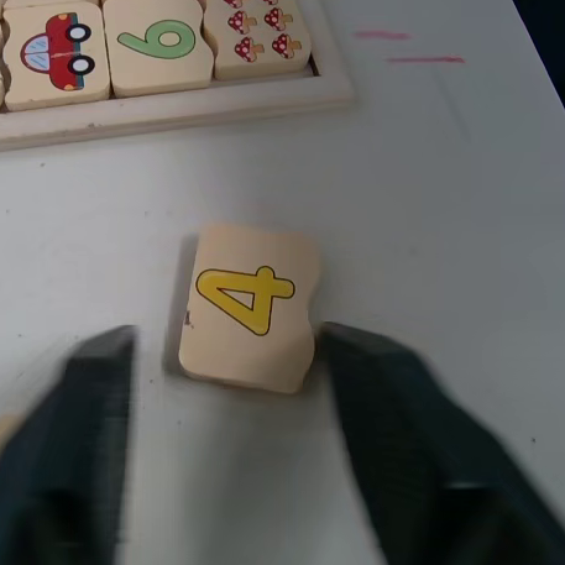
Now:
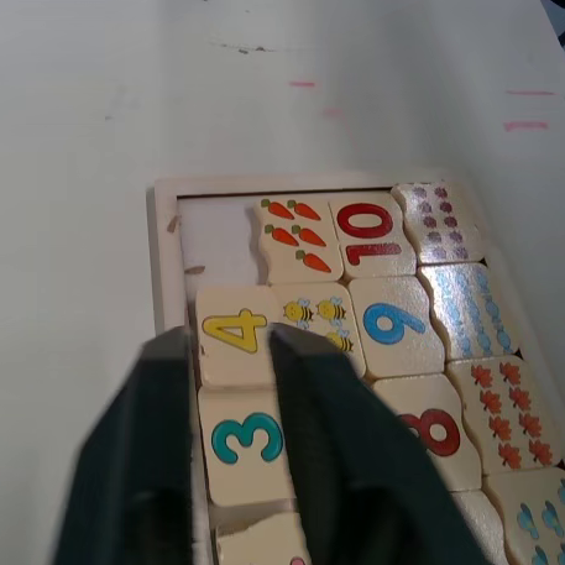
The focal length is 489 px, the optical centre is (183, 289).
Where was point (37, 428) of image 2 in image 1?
out of view
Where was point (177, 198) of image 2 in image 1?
out of view
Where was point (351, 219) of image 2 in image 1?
out of view
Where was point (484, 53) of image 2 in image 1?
out of view
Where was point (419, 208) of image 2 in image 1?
out of view
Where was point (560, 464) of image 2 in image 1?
out of view
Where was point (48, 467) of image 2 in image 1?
out of view
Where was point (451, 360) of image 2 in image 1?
out of view
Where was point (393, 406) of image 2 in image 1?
out of view
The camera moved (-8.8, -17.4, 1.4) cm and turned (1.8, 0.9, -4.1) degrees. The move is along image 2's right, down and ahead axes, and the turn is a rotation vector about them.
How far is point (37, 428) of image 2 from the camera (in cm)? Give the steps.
Match in image 1: out of view, so can't triangulate
Estimated depth ≈ 14.8 cm
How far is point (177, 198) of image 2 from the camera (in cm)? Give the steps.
Match in image 1: out of view, so can't triangulate
Estimated depth ≈ 18.6 cm
